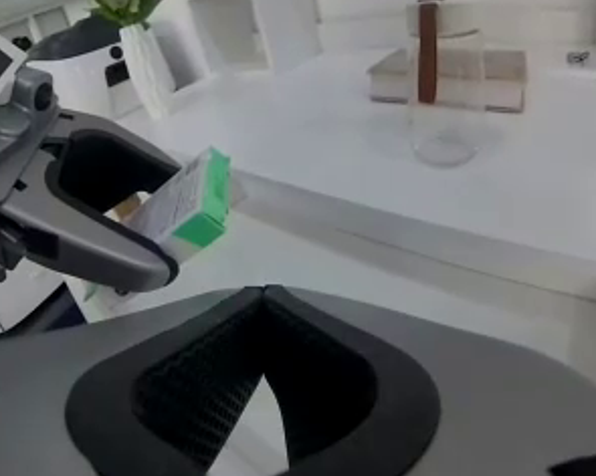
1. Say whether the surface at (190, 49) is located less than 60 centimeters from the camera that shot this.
No
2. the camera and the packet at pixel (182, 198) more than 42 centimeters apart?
No
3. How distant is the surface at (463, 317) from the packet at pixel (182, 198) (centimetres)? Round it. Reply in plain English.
approx 30 centimeters
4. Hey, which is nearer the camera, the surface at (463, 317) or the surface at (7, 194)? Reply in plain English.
That would be the surface at (7, 194).
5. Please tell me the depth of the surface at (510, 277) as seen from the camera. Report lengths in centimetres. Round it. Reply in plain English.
The depth is 33 centimeters.
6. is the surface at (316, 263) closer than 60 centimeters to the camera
Yes
